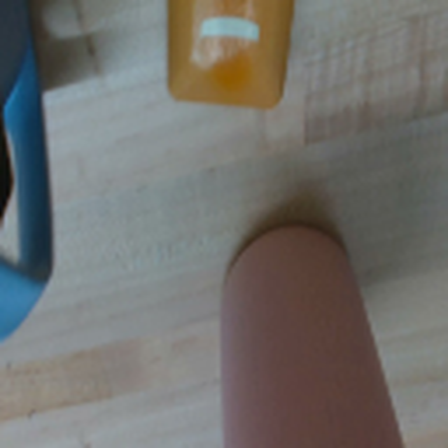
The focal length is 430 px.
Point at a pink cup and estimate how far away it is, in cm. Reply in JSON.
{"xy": [313, 341], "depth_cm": 16.2}
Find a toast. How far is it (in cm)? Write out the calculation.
Position in the image: (229, 50)
Endpoints: (169, 54), (285, 54)
Size in pixels = 285 - 169 = 116 px
True size: about 4.0 cm
Depth = focal length * true size / size in pixels = 430 * 4.0 / 116 = 14.8 cm
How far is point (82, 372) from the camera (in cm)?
24.6
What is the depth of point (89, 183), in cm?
19.1
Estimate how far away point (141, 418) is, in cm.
26.7
